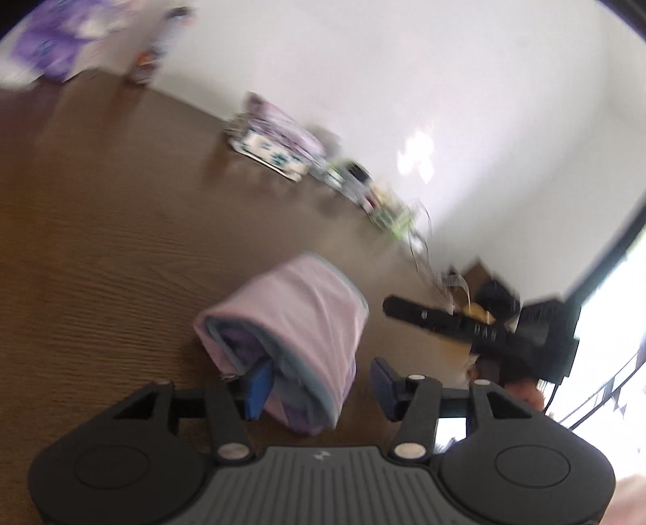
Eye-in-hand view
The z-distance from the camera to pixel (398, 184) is 1059 mm.
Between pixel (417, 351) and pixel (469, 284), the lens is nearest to pixel (417, 351).
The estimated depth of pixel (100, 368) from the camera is 115 mm.
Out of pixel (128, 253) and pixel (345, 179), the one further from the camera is pixel (345, 179).
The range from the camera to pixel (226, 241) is 272 mm.
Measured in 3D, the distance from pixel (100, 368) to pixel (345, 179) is 865 mm.
